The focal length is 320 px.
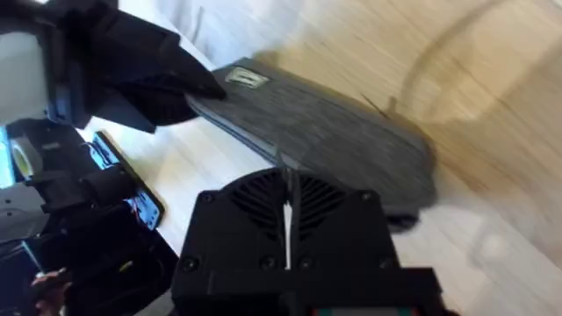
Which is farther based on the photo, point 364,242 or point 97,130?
point 97,130

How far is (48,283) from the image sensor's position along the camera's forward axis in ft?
3.06

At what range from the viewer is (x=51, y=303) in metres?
0.93

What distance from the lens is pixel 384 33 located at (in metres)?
0.26

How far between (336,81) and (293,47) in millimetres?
55

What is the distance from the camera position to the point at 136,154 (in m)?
0.54

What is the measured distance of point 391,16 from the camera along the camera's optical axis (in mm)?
251

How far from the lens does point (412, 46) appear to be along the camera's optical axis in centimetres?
24.9

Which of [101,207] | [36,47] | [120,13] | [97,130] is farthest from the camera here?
[97,130]

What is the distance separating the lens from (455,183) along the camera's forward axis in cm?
26.4

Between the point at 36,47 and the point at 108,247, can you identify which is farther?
the point at 108,247

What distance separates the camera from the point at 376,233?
0.13 metres

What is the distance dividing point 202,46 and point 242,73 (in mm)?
98

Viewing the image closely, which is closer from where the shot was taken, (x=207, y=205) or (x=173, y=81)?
(x=207, y=205)

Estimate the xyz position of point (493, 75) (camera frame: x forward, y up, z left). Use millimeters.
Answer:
(226, 55, -147)

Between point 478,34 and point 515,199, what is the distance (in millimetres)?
126

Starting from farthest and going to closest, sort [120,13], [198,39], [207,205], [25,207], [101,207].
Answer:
[101,207]
[25,207]
[198,39]
[120,13]
[207,205]

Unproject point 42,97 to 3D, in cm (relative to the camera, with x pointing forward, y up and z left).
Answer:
(23.3, 4.1, 17.6)

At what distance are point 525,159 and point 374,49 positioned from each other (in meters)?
0.14

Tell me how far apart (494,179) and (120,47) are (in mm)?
295

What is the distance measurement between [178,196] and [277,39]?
310 mm

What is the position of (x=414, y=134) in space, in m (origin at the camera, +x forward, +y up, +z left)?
(0.261, 0.015, -0.106)

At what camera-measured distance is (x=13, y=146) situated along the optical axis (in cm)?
74.9
